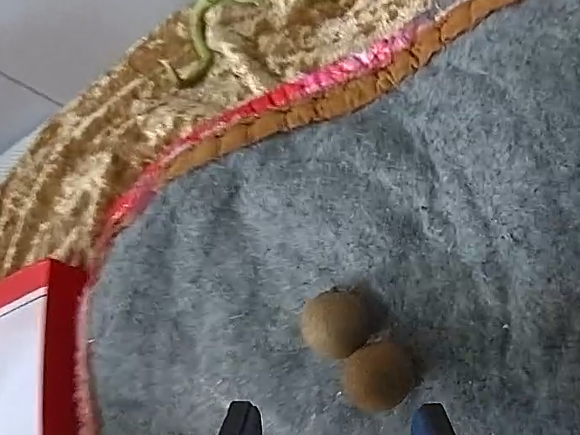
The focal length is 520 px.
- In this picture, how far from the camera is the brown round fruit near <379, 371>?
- 14.9 centimetres.
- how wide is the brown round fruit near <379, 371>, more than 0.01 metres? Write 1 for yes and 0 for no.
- 1
